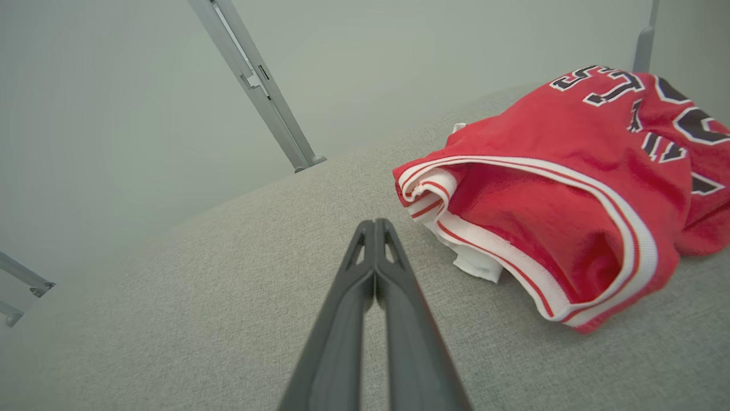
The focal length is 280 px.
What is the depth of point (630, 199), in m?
0.15
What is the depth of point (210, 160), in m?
0.75
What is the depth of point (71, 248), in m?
0.85
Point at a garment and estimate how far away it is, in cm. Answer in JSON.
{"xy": [570, 188], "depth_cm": 15.5}
